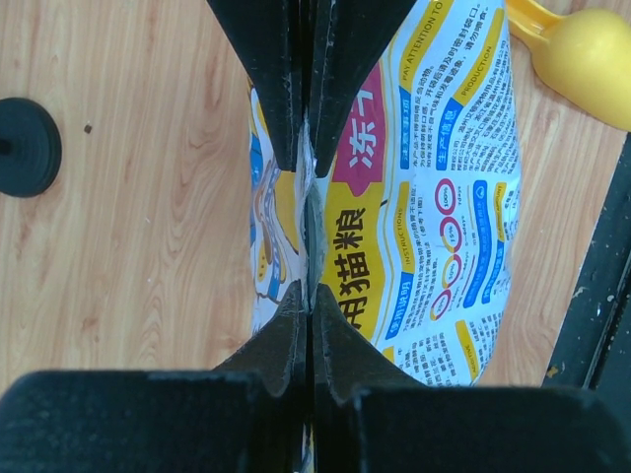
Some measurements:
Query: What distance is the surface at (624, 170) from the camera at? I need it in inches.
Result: Around 14.0 in.
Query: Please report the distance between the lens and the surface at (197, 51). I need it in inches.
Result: Approximately 16.5 in.
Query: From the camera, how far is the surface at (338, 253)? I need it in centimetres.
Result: 15.4 cm from the camera.
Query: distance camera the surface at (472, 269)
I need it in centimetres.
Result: I'd estimate 22.8 cm.
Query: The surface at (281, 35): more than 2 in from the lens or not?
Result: yes
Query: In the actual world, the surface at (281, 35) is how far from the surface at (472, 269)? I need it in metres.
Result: About 0.184 m apart.
